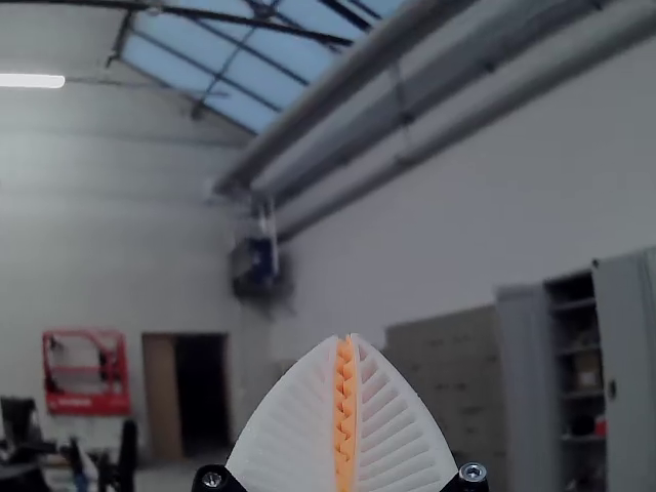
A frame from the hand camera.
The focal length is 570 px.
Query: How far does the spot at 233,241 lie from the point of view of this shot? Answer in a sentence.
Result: That's 3.97 m.
